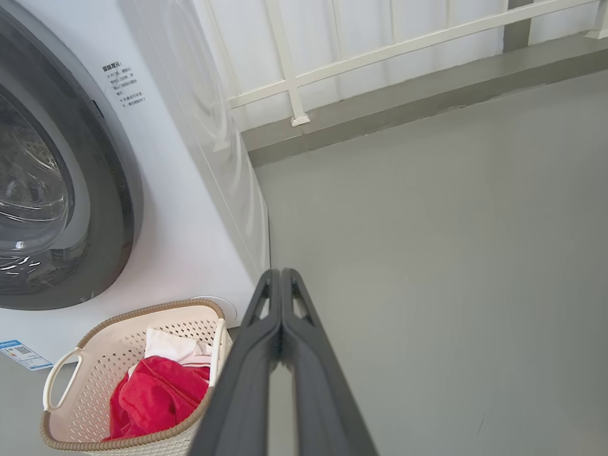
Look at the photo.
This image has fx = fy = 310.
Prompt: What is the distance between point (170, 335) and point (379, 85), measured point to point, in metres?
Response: approximately 1.297 metres

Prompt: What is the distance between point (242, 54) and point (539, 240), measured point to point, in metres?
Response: approximately 1.128 metres

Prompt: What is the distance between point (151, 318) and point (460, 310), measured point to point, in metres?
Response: approximately 0.555 metres

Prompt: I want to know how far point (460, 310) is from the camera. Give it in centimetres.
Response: approximately 55.7 centimetres

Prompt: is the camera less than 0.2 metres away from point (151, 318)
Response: no

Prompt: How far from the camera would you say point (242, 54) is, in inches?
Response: approximately 47.8 inches

